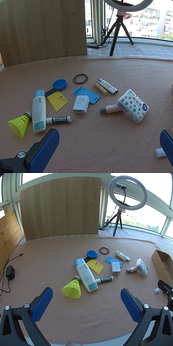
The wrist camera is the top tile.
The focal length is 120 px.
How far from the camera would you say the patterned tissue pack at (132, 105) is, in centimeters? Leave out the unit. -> 27.1
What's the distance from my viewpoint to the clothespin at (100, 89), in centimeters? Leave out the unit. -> 36.3
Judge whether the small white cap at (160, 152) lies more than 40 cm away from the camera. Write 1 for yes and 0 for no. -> 0
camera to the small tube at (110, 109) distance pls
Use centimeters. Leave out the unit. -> 30.1
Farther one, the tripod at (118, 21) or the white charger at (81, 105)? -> tripod
